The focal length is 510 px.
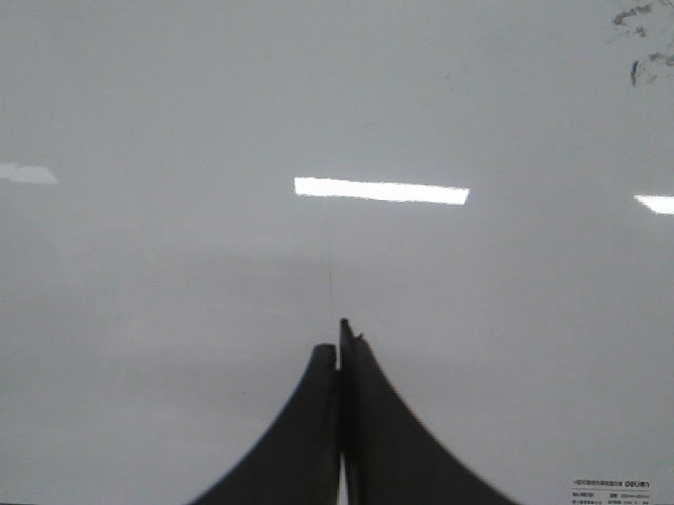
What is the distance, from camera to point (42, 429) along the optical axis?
0.991ft

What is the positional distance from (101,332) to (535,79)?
291 millimetres

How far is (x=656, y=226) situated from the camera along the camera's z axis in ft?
0.962

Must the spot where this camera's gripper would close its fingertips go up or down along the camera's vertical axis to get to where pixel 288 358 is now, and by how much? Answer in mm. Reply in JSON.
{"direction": "down", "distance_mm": 34}

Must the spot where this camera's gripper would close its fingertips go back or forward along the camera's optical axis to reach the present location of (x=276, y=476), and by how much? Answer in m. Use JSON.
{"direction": "back", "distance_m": 0.050}

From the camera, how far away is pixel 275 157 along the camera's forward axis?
300 millimetres

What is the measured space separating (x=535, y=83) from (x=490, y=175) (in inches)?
2.39

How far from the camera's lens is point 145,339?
0.975ft

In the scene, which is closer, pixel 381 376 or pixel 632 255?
pixel 381 376

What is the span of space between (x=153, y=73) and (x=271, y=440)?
282mm

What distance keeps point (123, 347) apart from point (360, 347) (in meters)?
0.232

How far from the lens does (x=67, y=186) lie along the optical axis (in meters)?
0.304

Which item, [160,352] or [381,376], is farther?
[160,352]

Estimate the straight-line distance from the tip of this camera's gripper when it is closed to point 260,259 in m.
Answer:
0.186

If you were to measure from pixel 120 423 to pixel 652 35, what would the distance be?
1.255ft

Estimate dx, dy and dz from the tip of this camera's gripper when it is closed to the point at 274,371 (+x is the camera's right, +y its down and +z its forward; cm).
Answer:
(-3.8, 4.2, 17.4)

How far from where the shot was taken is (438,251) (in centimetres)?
29.3

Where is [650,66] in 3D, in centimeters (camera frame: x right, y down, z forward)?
(18.0, -10.2, 30.3)

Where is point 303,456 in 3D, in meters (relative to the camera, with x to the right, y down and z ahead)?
(-0.005, 0.030, 0.072)

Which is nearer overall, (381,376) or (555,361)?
(381,376)

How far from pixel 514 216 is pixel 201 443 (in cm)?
22.0

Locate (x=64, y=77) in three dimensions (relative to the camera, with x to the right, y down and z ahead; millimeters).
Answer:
(-164, -97, 309)

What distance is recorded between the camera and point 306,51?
30.5cm

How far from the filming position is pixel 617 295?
11.39 inches

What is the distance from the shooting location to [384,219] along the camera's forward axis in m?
0.295
